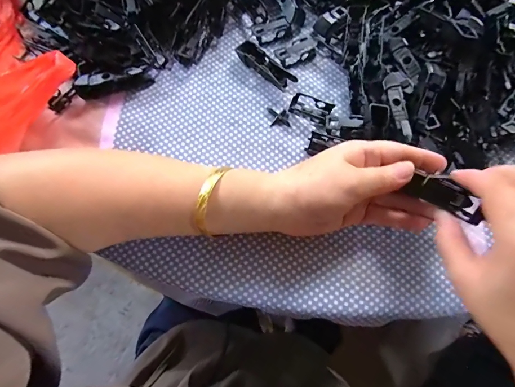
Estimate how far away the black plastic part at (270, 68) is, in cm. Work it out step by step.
Edges: (238, 45), (287, 85)
True size ≈ 6.1 cm
Apparent size = √((287 - 238)² + (85 - 45)²) = 63 px
Focal length ≈ 320 px
Distance = focal length · true size / apparent size = 320 · 6.1 / 63 = 31.0 cm
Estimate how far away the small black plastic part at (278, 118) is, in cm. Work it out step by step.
Edges: (269, 125), (290, 125)
True size ≈ 1.9 cm
Apparent size = 290 - 269 = 21 px
Distance = focal length · true size / apparent size = 320 · 1.9 / 21 = 29.0 cm
